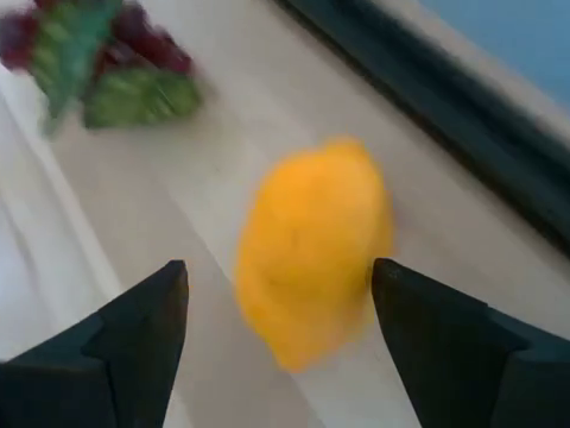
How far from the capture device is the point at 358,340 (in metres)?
0.145

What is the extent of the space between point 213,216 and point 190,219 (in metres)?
0.012

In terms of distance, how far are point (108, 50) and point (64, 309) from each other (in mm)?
132

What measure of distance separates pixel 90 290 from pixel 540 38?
8.93 inches

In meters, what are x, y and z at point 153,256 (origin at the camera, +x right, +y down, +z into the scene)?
(-0.064, 0.020, 0.180)

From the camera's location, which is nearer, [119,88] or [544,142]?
[544,142]

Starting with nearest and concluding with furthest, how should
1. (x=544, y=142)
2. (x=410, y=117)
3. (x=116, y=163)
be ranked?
(x=544, y=142), (x=410, y=117), (x=116, y=163)

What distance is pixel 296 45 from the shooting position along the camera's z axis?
0.593 feet

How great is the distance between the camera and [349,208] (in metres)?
0.124

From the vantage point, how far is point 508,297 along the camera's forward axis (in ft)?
0.436

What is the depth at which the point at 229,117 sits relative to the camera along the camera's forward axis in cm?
18.4

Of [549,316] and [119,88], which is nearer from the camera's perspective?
[549,316]

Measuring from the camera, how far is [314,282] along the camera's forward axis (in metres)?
0.124

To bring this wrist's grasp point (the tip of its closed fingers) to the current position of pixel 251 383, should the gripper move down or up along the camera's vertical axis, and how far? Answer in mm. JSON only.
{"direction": "down", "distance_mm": 51}

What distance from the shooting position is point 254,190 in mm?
171

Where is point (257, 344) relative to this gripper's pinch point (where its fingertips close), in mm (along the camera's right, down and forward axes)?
(-12, 35, 46)

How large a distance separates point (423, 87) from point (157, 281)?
117mm

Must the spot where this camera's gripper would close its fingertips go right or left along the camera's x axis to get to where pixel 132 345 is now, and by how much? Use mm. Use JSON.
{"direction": "left", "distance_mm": 25}

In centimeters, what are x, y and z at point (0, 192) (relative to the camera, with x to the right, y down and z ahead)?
(-18.2, -1.4, 22.7)

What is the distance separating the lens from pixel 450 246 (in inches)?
5.59

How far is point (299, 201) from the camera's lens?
12.9cm

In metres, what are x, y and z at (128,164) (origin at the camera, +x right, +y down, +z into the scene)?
(-0.084, -0.027, 0.198)

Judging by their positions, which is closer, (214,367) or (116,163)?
(214,367)

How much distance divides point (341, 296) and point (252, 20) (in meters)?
0.146

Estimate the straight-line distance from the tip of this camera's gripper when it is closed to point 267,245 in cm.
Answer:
2.3

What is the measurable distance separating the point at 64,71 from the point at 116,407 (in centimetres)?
14.2

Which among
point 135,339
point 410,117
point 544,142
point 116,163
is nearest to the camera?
point 135,339
